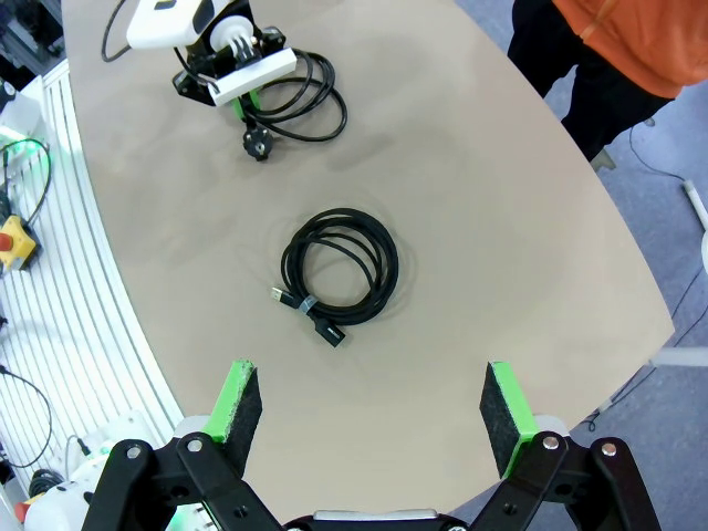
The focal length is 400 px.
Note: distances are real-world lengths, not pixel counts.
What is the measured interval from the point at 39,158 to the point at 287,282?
69.5 centimetres

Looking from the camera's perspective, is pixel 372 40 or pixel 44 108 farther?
pixel 44 108

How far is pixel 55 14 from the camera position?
117.5 cm

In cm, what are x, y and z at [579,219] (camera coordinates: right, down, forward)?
(28.2, -6.9, 45.5)

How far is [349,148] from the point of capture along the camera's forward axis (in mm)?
474

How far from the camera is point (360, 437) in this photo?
422 mm

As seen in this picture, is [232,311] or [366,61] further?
[366,61]

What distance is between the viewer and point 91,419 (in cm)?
56.7

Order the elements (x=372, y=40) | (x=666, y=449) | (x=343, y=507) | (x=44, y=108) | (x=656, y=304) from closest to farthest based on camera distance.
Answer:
(x=343, y=507) → (x=656, y=304) → (x=372, y=40) → (x=44, y=108) → (x=666, y=449)

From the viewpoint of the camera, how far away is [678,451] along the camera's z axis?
3.867ft

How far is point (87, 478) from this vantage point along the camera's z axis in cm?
42.4

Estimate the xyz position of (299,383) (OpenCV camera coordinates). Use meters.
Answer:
(-0.062, 0.121, 0.433)

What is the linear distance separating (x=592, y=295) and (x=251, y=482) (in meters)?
0.466

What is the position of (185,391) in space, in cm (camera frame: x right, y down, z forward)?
(-20.0, 13.8, 43.4)

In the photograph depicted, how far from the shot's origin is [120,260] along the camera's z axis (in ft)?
1.510

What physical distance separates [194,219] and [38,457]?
595 millimetres

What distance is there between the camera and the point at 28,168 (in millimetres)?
654

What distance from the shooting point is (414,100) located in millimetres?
484

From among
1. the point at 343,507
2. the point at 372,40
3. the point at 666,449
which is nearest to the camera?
the point at 343,507

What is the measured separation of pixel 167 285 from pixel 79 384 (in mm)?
341

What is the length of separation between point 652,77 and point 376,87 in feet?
1.771

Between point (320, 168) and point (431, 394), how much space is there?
29.1 centimetres

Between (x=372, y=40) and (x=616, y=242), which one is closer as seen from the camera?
(x=616, y=242)
